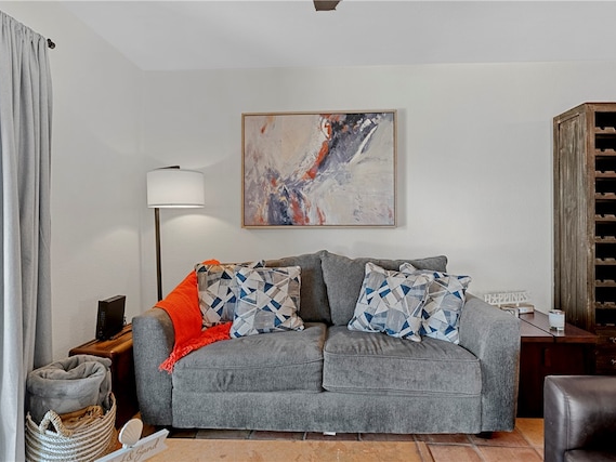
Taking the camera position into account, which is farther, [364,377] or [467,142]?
[467,142]

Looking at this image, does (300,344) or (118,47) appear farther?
(118,47)

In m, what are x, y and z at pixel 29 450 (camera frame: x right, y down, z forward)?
(-1.16, 0.92, 1.75)

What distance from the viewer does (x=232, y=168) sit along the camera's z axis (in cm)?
326

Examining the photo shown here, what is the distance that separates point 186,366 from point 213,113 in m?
1.99

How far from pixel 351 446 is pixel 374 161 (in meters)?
2.20

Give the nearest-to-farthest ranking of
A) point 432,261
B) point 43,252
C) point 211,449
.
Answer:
point 211,449 < point 43,252 < point 432,261

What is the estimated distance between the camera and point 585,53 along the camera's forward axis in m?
2.92

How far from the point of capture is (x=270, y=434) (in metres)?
2.21

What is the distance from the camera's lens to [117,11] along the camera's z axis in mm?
2423

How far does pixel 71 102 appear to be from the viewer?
2.45m

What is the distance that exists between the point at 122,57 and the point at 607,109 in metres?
3.37

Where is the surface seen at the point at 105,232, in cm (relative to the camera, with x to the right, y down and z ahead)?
(-135, 1, 279)

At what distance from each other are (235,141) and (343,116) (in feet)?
2.86

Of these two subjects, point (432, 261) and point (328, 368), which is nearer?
point (328, 368)

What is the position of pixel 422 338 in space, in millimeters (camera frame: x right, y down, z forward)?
(665, 620, 2359)

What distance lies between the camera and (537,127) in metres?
3.08

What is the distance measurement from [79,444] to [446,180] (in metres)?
2.76

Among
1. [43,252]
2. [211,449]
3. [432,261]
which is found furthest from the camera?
[432,261]

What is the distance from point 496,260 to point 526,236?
29cm

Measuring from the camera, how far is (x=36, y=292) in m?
1.94

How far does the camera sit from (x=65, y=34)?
2.41 m

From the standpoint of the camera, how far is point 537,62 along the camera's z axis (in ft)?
10.1
